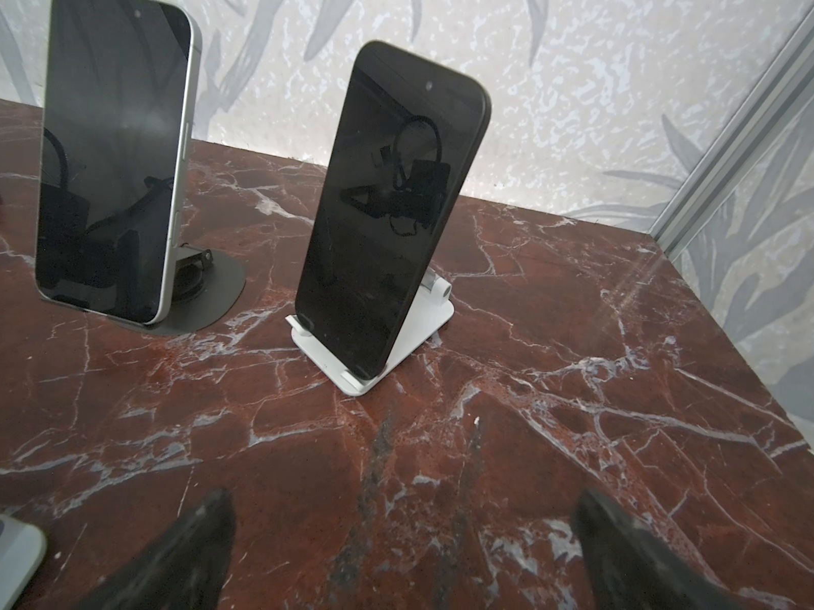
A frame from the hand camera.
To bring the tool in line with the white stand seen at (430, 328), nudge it right.
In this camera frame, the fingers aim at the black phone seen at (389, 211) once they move up.
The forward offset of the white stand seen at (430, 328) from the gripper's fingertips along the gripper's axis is fifteen centimetres.
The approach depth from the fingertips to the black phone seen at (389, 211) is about ten centimetres.
